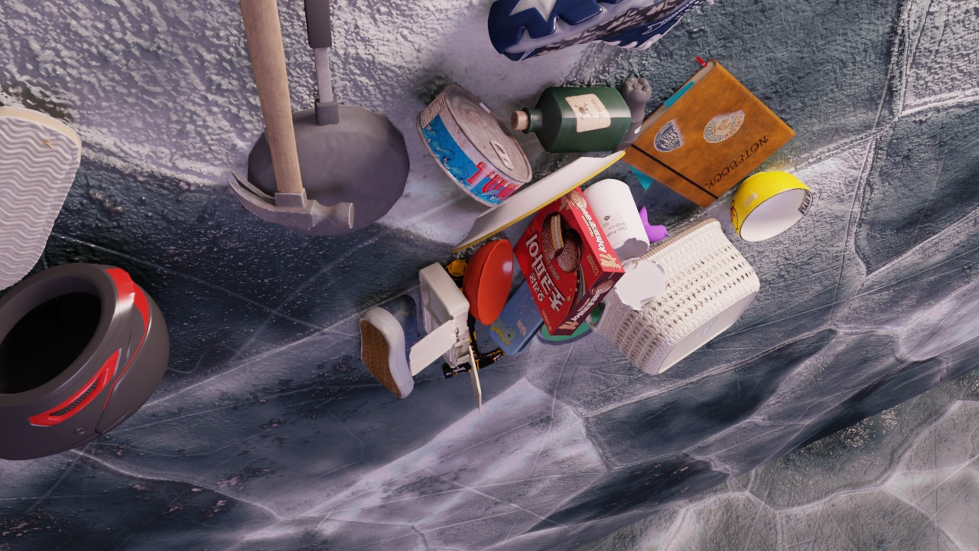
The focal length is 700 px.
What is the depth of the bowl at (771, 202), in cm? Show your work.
Edges: (730, 205), (810, 205)
True size across the line of sight ≈ 12.1 cm
Apparent size = 810 - 730 = 80 px
Depth = focal length * true size / apparent size = 700 * 12.1 / 80 = 105.9 cm
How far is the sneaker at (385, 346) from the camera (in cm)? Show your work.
Edges: (397, 297), (402, 398)
True size across the line of sight ≈ 15.3 cm
Apparent size = sqrt((402 - 397)^2 + (398 - 297)^2) = 101 px
Depth = focal length * true size / apparent size = 700 * 15.3 / 101 = 106.0 cm
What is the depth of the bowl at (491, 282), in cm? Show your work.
Edges: (492, 240), (484, 325)
True size across the line of sight ≈ 11.8 cm
Apparent size = sqrt((492 - 484)^2 + (325 - 240)^2) = 85 px
Depth = focal length * true size / apparent size = 700 * 11.8 / 85 = 97.2 cm
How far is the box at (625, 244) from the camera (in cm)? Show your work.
Edges: (602, 179), (643, 307)
True size across the line of sight ≈ 18.1 cm
Apparent size = sqrt((643 - 602)^2 + (307 - 179)^2) = 134 px
Depth = focal length * true size / apparent size = 700 * 18.1 / 134 = 94.6 cm
